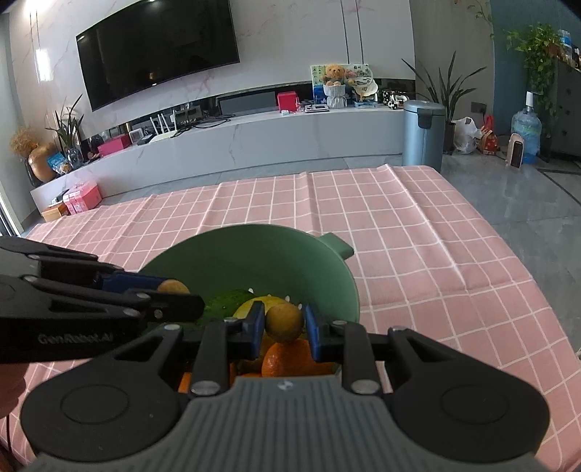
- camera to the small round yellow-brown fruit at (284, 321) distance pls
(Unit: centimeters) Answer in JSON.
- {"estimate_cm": 14.0}
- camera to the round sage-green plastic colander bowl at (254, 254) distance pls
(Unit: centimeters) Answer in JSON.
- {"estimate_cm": 26.4}
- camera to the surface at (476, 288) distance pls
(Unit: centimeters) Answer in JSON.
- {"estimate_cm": 24.5}
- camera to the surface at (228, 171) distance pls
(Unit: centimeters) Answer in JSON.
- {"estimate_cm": 169.8}
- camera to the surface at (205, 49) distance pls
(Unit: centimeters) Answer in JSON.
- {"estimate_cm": 134.0}
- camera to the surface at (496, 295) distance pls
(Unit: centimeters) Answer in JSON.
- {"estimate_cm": 23.3}
